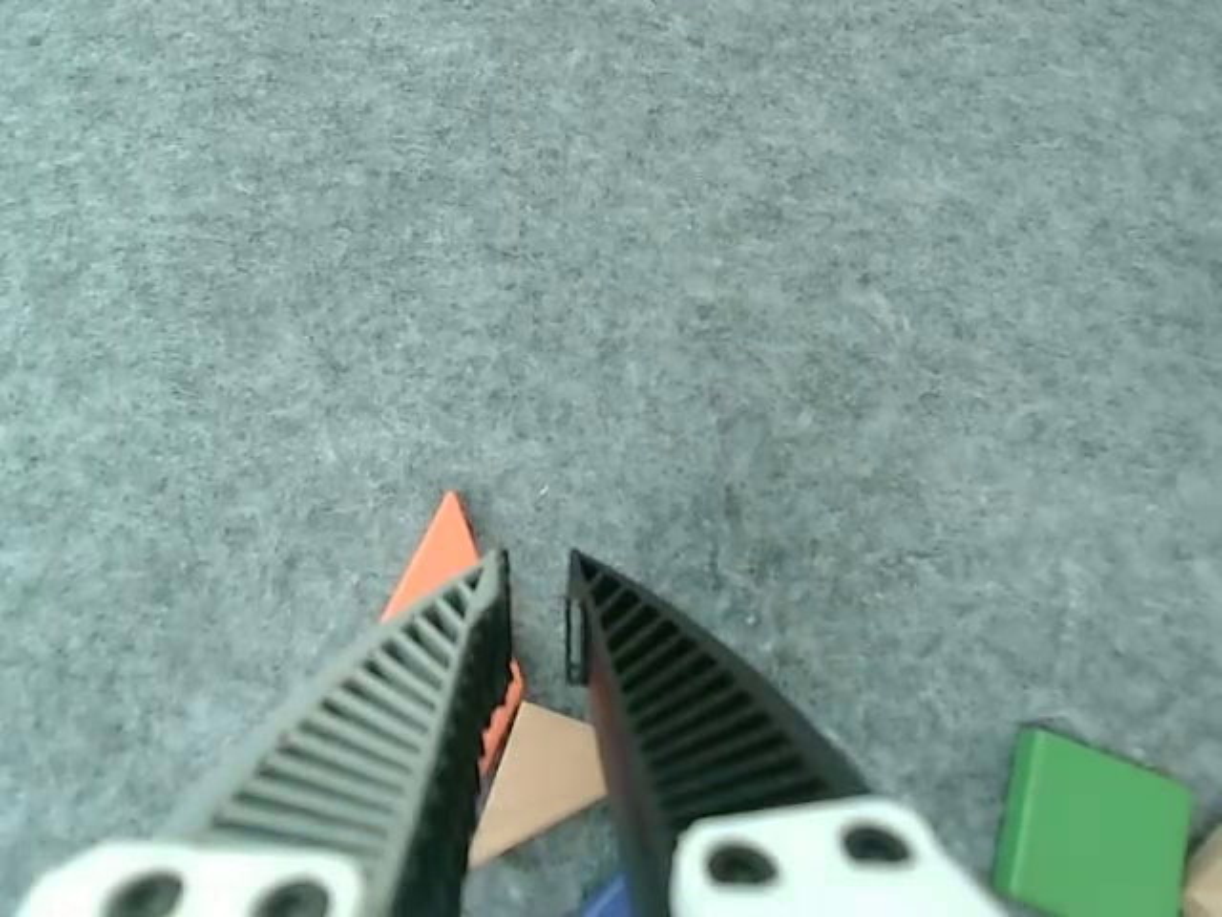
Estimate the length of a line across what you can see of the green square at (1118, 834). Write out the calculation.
Actual span ≈ 3.9 cm
Edges: (1003, 813), (1187, 847)
Apparent span = sqrt((1187 - 1003)^2 + (847 - 813)^2) = 187 px
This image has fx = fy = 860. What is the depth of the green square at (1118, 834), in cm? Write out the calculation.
Depth = focal length * actual span / apparent span = 860 * 3.9 / 187 = 17.9 cm
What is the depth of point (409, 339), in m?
0.221
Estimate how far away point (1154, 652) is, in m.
0.206
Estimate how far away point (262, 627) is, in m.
0.190
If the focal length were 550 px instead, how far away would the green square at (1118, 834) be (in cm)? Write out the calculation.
Depth = focal length * actual span / apparent span = 550 * 3.9 / 187 = 11.5 cm
